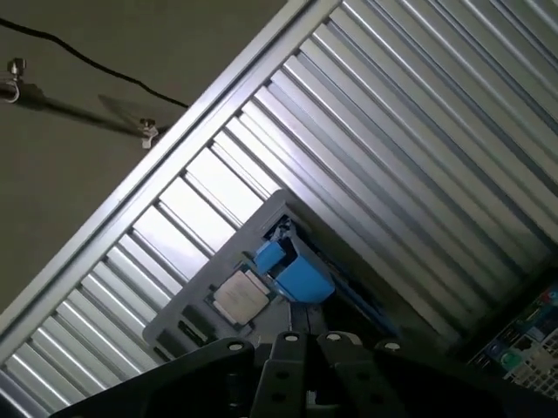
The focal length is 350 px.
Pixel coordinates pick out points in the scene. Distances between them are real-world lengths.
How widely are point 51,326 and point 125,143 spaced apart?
874 mm

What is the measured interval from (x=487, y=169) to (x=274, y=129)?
0.679 feet

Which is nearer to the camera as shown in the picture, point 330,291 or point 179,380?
point 179,380

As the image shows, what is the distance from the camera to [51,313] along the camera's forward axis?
0.35 meters

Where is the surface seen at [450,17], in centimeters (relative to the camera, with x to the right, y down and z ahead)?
(16.0, -18.3, 31.9)

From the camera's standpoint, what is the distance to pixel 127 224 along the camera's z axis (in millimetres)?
337

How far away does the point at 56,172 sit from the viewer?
1130mm

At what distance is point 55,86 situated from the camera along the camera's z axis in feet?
3.67

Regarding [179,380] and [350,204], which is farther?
[350,204]

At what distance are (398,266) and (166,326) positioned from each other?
0.23 meters

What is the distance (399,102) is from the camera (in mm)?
324

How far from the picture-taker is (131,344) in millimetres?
348

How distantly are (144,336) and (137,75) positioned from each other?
3.280ft

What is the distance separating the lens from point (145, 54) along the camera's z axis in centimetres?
109.5

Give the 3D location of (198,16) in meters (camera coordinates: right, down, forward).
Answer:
(-0.258, -0.623, 1.082)

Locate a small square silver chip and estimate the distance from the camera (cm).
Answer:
[240, 297], 31.9 cm

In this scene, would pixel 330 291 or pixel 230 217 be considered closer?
pixel 330 291

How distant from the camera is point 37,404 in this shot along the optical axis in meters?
0.36
